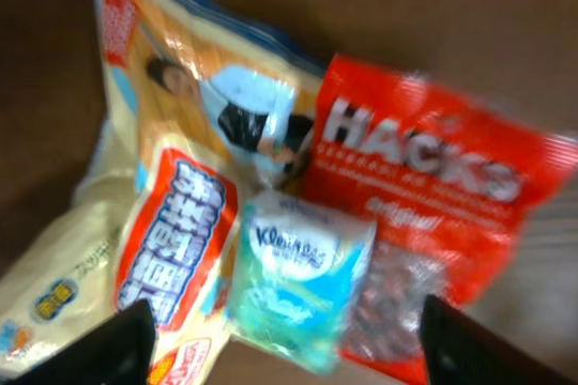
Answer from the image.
For a straight-on approach to the red snack packet at pixel 425,165, what lateral and vertical repositioning does the gripper need first? Report lengths in centimeters. Count right and down as positive. Answer: (6.0, -1.7)
what is distance of the red snack packet at pixel 425,165 to the camera
Report lengths in centimeters. Answer: 15.1
